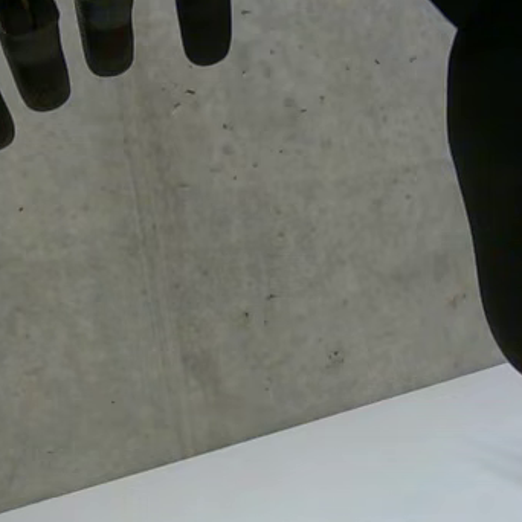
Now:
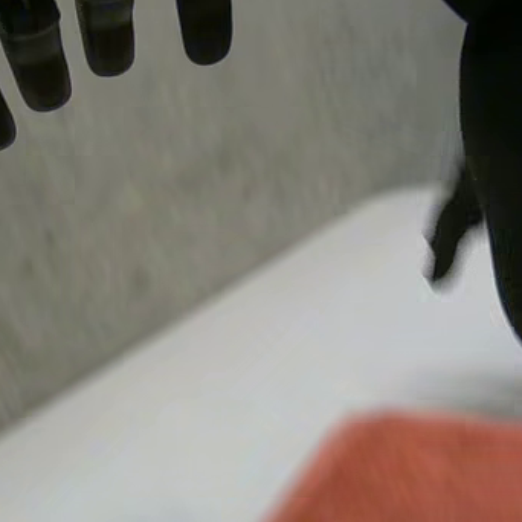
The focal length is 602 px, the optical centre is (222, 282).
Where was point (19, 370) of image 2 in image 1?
[212, 406]
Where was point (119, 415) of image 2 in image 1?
[300, 475]
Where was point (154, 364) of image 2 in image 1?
[335, 438]
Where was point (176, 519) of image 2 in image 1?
out of view
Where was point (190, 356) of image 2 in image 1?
[373, 440]
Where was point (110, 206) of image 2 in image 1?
[328, 283]
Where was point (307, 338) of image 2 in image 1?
[503, 457]
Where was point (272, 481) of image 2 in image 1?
out of view
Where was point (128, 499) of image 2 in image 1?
out of view
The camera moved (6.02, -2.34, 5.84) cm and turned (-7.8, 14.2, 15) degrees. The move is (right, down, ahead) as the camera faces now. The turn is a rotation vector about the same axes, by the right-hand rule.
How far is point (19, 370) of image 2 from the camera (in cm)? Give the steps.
Match in image 1: (212, 406)
Lens distortion: small
Corrected for the turn = (212, 406) rotated by (7.8, -14.2, -15) degrees = (85, 343)
Parallax in x = 85 − 19 = 66 px
Pixels from centre = 85 − 222 = -137 px
Depth = (focal length × move right − pixels from centre × move ahead) / parallax = (602 × 6.02 − (-137) × 5.84) / 66 = (3624.04 − (-800.08)) / 66 = 4424.12 / 66 = 67.0 cm
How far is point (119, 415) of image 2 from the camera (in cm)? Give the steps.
Match in image 1: (300, 475)
Lens distortion: small
Corrected for the turn = (300, 475) rotated by (7.8, -14.2, -15) degrees = (186, 381)
Parallax in x = 186 − 119 = 67 px
Pixels from centre = 186 − 222 = -36 px
Depth = (focal length × move right − pixels from centre × move ahead) / parallax = (602 × 6.02 − (-36) × 5.84) / 67 = (3624.04 − (-210.24)) / 67 = 3834.28 / 67 = 57.2 cm
